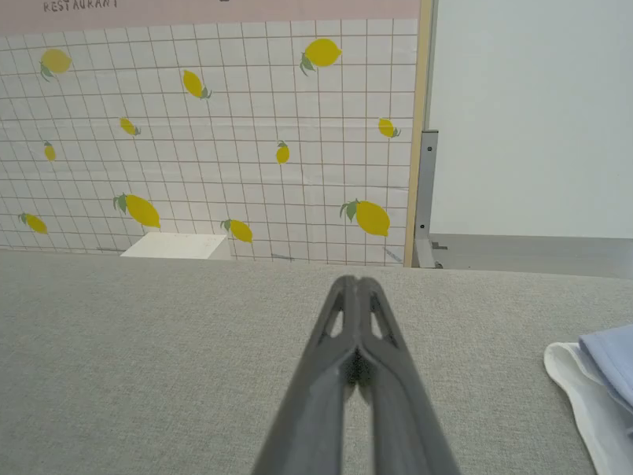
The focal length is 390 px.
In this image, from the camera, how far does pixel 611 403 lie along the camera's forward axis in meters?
0.242

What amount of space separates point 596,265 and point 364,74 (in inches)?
33.68

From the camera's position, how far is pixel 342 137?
0.857 metres

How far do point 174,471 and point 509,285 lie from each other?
1.126 ft

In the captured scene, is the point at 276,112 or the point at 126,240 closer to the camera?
the point at 276,112

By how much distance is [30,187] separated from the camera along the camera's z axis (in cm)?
107.4

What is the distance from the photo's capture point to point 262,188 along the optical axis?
3.115 ft

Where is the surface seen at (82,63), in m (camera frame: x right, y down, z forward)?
(-0.512, -0.382, 0.887)

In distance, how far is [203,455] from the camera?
23.3 cm

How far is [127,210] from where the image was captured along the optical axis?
1.050 metres

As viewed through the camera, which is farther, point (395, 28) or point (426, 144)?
point (426, 144)

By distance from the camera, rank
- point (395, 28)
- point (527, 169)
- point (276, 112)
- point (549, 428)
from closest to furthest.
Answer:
point (549, 428) → point (395, 28) → point (276, 112) → point (527, 169)

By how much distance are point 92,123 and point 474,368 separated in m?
1.002

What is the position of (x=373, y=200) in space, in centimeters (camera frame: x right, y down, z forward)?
(13.8, -8.7, 91.0)

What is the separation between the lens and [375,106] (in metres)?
0.817

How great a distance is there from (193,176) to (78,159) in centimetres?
30.3

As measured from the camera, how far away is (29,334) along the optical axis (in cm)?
35.1

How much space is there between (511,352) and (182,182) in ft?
2.859

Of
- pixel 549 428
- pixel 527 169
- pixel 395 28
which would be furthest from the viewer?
pixel 527 169

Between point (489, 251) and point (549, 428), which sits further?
point (489, 251)

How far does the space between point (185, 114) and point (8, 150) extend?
0.511m

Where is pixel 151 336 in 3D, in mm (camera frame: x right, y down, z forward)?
(-140, 85, 337)

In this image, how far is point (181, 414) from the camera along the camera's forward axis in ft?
0.860
